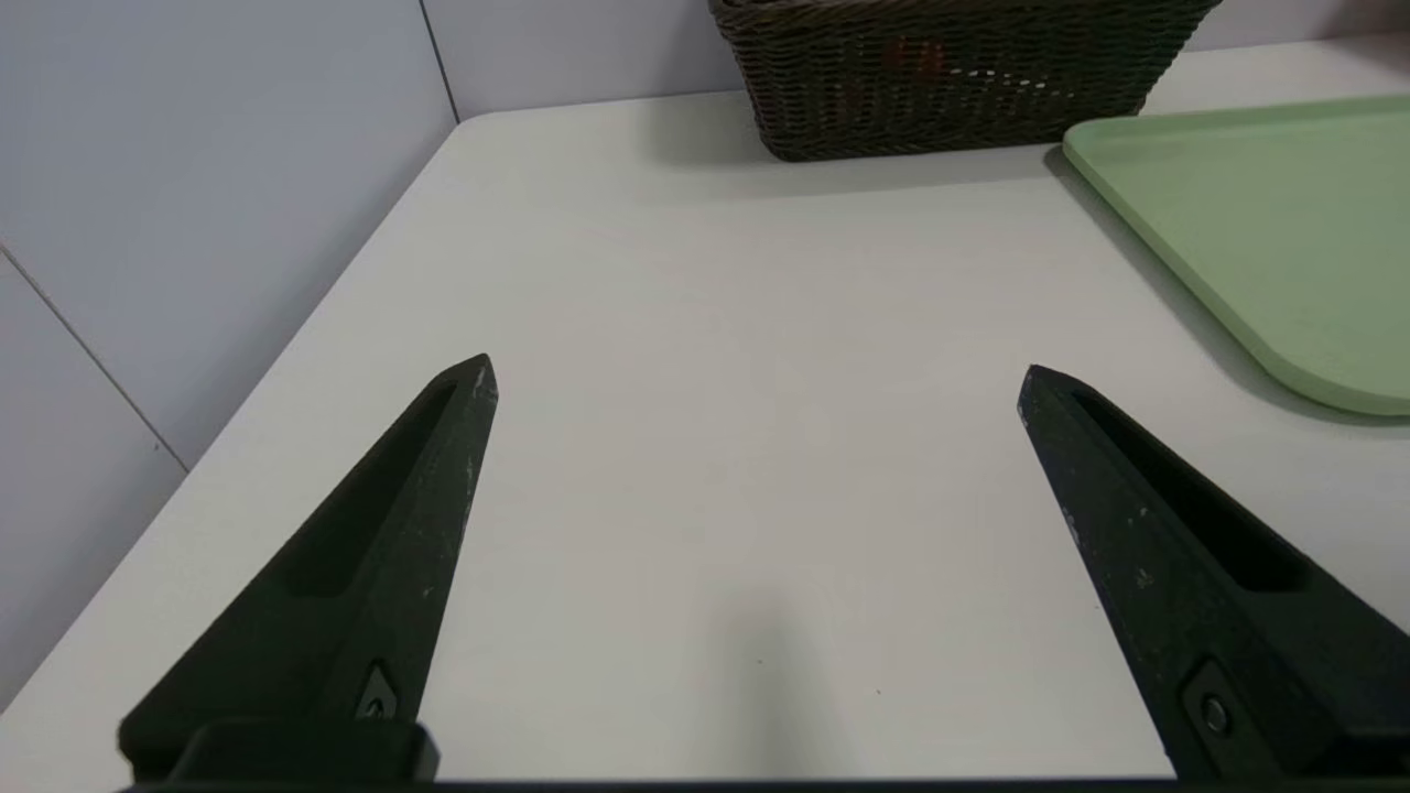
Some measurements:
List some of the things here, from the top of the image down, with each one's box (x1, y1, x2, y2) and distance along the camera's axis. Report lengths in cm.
- dark brown wicker basket: [711, 0, 1219, 161], 40.6 cm
- green tray: [1064, 97, 1410, 415], 34.4 cm

